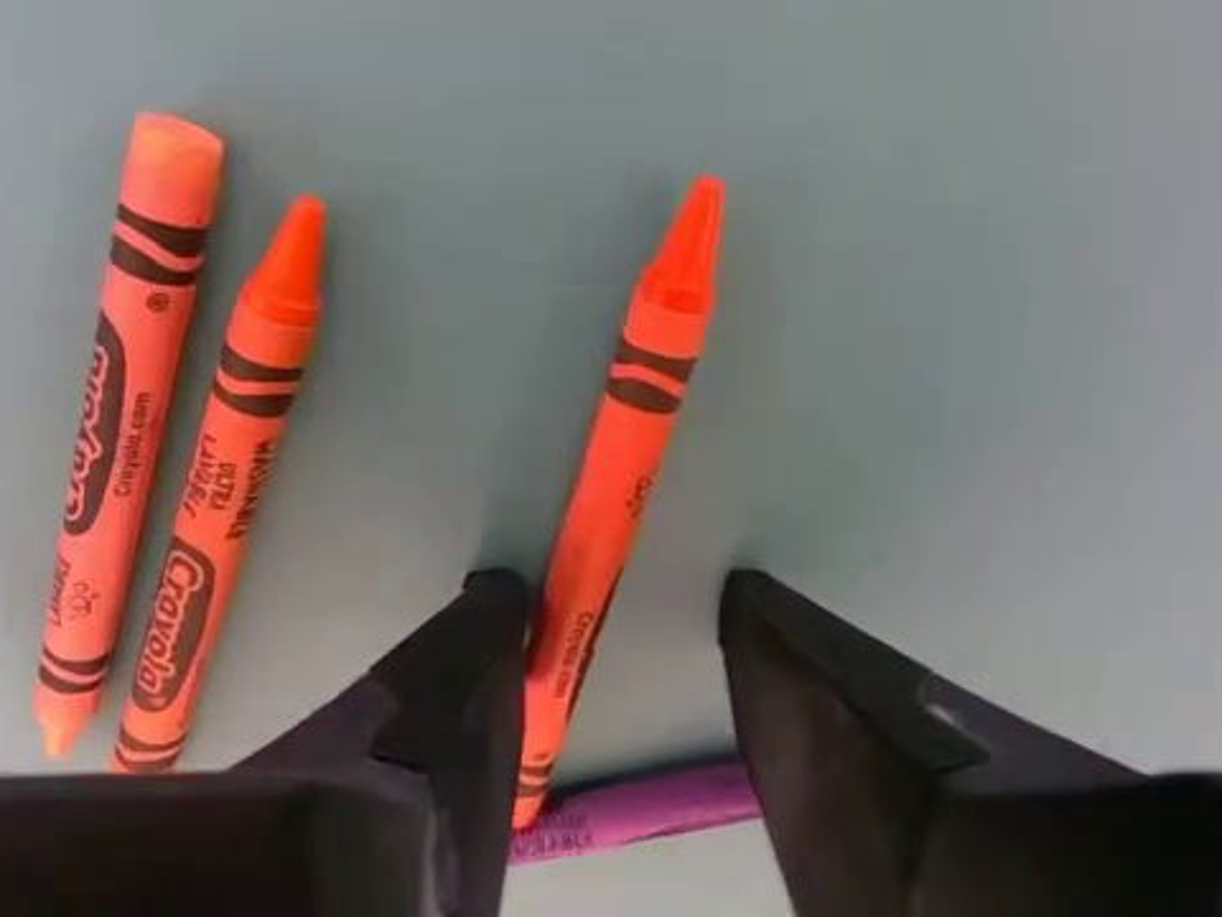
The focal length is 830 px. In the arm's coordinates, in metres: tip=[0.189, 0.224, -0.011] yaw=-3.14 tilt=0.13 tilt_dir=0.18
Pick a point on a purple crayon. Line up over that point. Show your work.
Purple crayon: pixel (635, 808)
Where the gripper would land: (626, 608)
Gap right in the image ≈ 0.003 m
Gap up in the image ≈ -0.029 m
Image right, in the arm's axes = (cos(yaw), sin(yaw)) = (cos(-3.14), sin(-3.14)) = (-1.000, -0.002)
Image up, in the arm's axes = (-sin(yaw), cos(yaw)) = (0.002, -1.000)
Move = gap right × image right + gap up × image up = 0.003 × (-1.000, -0.002) + (-0.029) × (0.002, -1.000) = (-0.003, 0.029) m
Goal = tip + move = (0.189, 0.224) + (-0.003, 0.029) = (0.186, 0.253) m
Distance to move = √((-0.003)² + 0.029²) = 0.029 m
Lined up before the move (within 0.02 m)? 0.029 ≥ 0.02, so no
